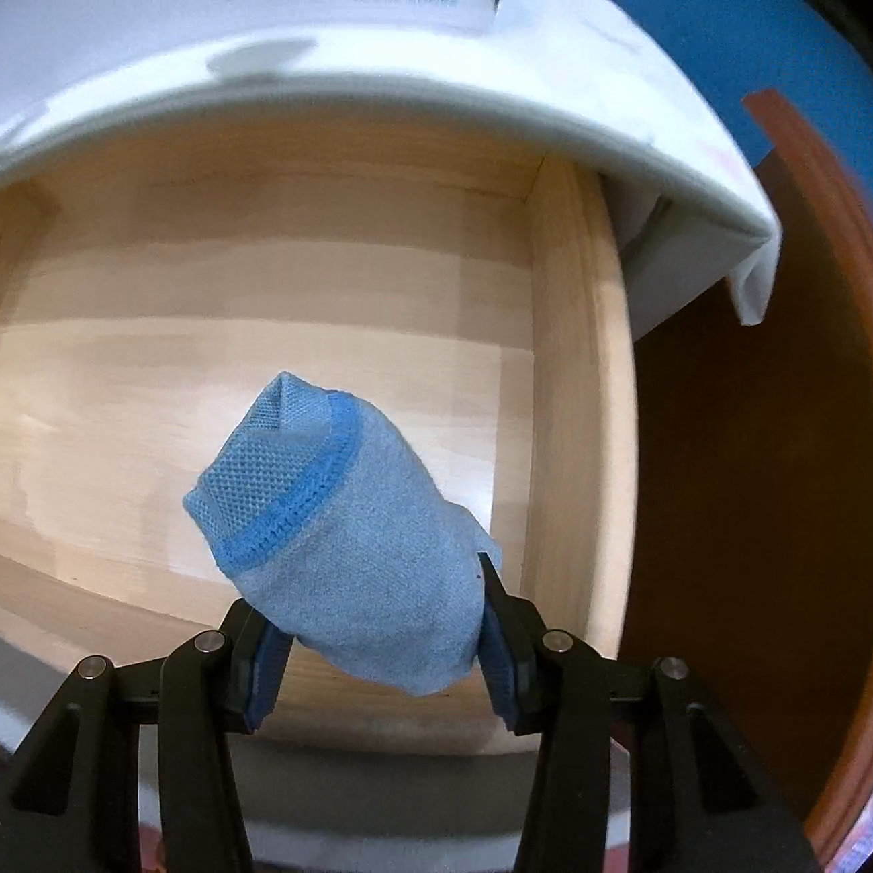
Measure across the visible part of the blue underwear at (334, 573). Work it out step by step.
Physical size ≈ 4.7 cm
Opposite edges: (283, 632), (427, 469)
Apparent size = √((427 − 283)² + (632 − 469)²) = 217 px
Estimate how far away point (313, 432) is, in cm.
8.1
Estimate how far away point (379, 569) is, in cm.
7.8
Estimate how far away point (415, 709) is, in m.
0.127
